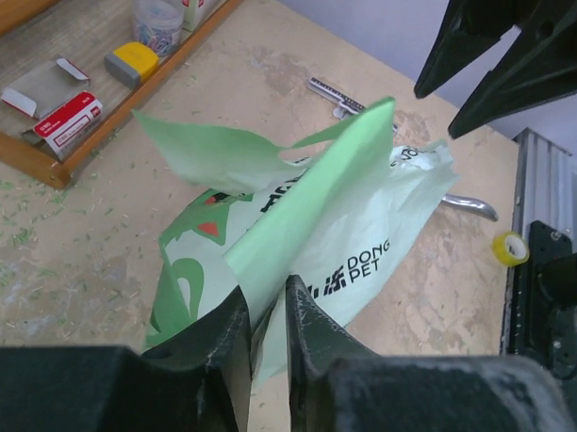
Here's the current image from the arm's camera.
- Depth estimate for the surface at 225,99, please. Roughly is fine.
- About 48 centimeters
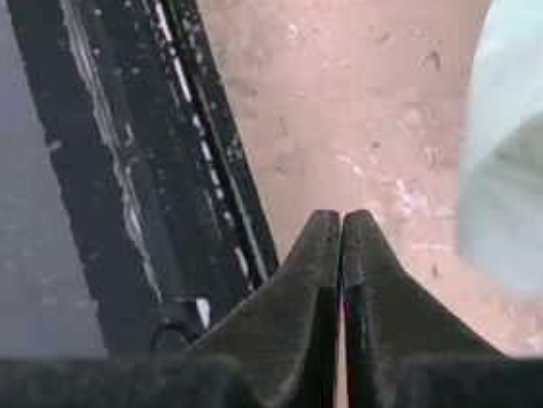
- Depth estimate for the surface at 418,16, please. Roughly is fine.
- About 40 centimeters
